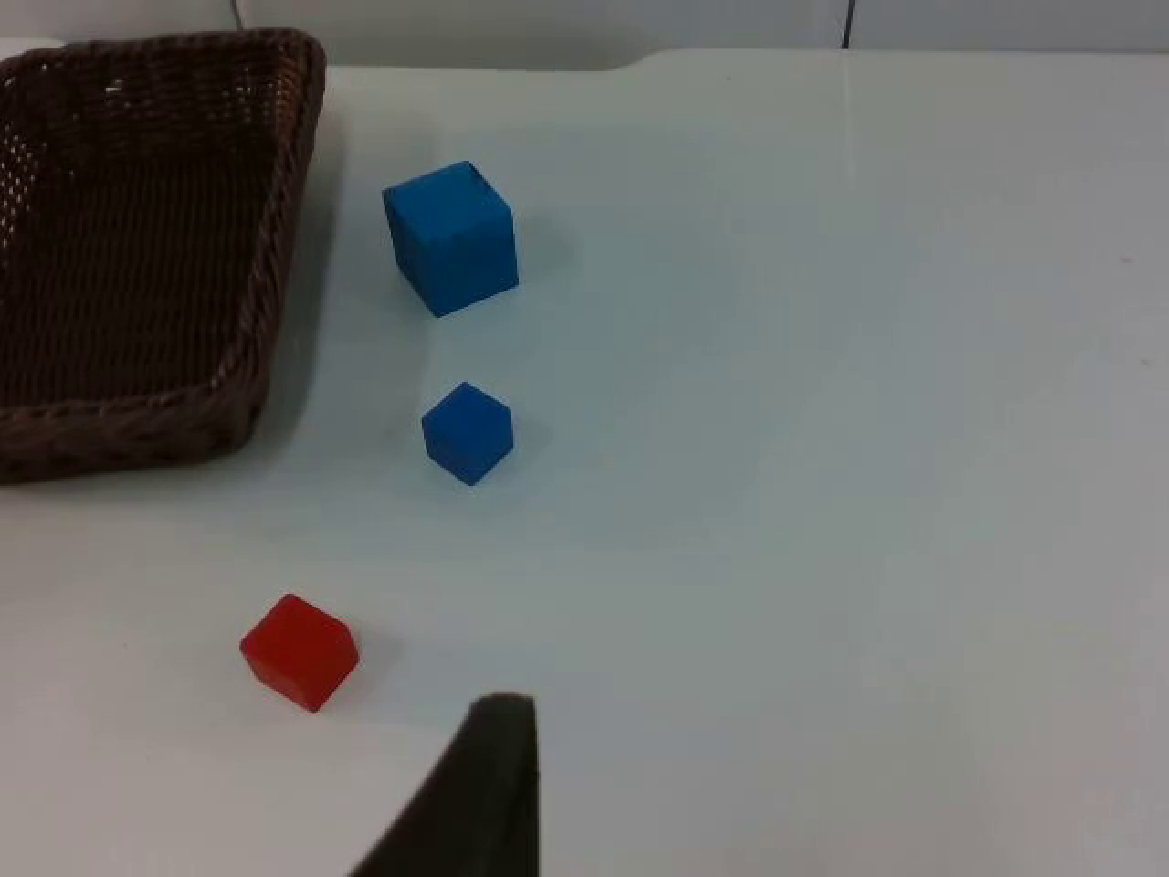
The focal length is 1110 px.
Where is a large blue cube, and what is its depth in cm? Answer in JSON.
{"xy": [450, 238], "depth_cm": 53.5}
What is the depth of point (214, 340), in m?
0.552
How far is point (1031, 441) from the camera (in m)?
0.503
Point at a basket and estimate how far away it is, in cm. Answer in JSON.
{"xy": [147, 238], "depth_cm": 60.6}
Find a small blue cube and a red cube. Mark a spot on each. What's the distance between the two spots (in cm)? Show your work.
Small blue cube: pixel (470, 433), depth ≈ 48.2 cm
Red cube: pixel (298, 649), depth ≈ 41.4 cm
Difference across the image ≈ 10.0 cm
Depth difference = 48.2 − 41.4 = 6.8 cm
Total distance = √(difference across the image² + depth difference²) = √(10.0² + 6.8²) = 12.1 cm
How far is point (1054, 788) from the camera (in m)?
0.398
